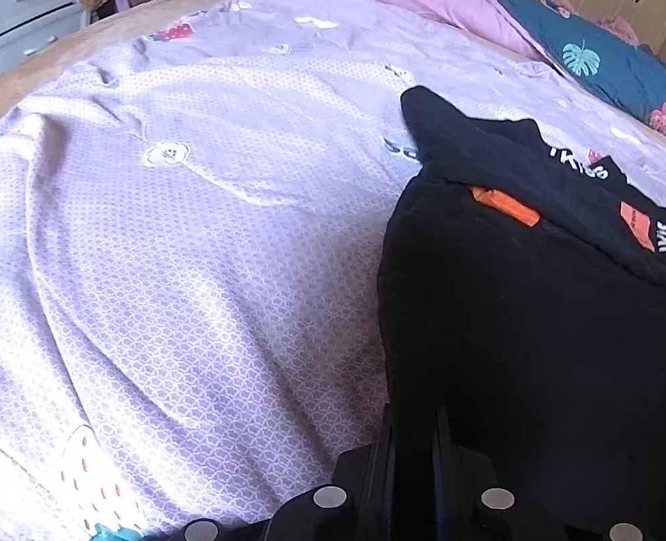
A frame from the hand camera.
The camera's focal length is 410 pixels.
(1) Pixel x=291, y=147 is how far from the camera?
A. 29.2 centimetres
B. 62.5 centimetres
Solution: A
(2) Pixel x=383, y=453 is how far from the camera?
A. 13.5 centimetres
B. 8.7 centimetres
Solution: B
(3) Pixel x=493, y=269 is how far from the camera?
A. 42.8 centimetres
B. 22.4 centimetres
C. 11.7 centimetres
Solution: B
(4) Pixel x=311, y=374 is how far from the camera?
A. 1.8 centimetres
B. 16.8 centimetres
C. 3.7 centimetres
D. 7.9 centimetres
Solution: B
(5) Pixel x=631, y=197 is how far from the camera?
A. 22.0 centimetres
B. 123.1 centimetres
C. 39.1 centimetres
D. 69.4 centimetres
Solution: C
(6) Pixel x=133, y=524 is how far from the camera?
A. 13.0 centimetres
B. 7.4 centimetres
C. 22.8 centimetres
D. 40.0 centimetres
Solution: A
